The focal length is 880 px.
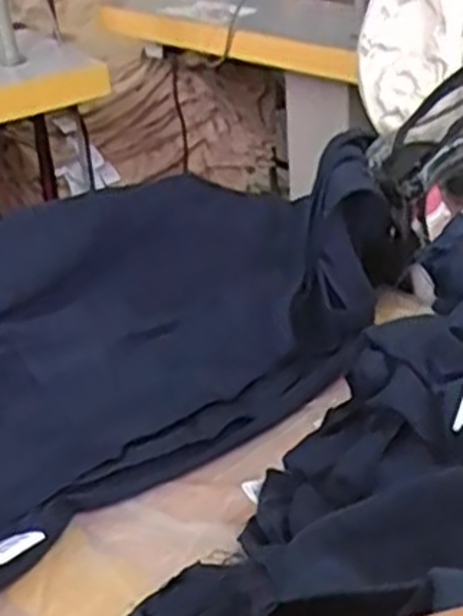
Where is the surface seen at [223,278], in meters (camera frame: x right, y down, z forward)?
(-0.006, -0.024, 0.773)

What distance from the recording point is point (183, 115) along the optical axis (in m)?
1.611

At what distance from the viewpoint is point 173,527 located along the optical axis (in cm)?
54.9

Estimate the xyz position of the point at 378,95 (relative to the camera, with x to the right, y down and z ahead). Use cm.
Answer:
(13.7, -19.4, 83.9)

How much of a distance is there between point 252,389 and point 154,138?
1017mm

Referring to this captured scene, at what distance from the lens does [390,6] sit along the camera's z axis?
80.2cm

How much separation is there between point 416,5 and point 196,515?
19.46 inches

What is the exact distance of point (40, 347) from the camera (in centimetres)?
72.5

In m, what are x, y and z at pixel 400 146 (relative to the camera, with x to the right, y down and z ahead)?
(0.133, -0.126, 0.706)

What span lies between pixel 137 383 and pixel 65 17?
1.374m

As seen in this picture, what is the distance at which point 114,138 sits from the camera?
1.519 metres

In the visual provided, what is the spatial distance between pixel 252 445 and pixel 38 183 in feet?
3.126

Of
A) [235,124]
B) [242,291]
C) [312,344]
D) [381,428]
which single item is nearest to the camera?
[381,428]

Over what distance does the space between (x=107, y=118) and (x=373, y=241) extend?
0.871 metres

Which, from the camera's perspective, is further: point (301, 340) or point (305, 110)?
point (305, 110)

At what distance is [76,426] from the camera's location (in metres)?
0.622

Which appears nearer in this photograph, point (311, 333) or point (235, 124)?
point (311, 333)

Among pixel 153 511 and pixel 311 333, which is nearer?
pixel 153 511

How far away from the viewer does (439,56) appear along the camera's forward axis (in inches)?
30.55

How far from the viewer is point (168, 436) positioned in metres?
0.612

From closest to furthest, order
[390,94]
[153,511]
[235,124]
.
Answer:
[153,511], [390,94], [235,124]

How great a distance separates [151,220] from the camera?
2.905 feet

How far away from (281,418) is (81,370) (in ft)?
0.539
